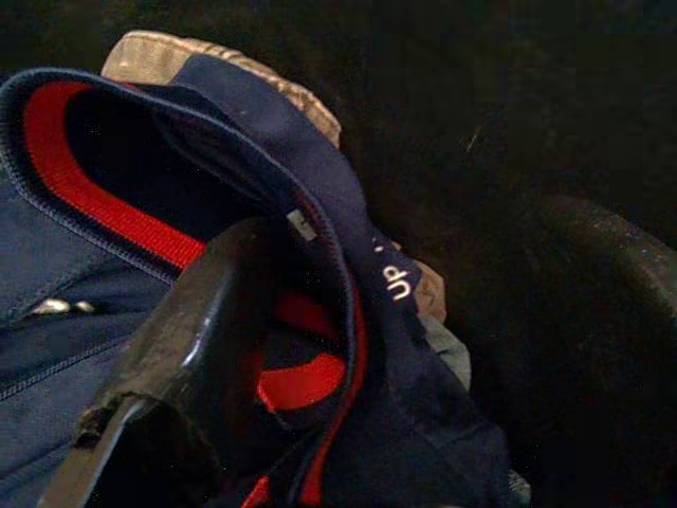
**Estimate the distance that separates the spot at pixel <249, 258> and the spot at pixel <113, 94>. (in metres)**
about 0.044 m

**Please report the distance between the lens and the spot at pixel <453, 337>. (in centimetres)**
about 14.3 cm

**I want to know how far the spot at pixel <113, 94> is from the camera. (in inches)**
about 3.4 in

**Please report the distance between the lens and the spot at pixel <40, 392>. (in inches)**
about 3.9 in

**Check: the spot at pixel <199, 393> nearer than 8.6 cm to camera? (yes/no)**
yes

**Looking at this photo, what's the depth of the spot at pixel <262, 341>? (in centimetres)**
about 7.7 cm

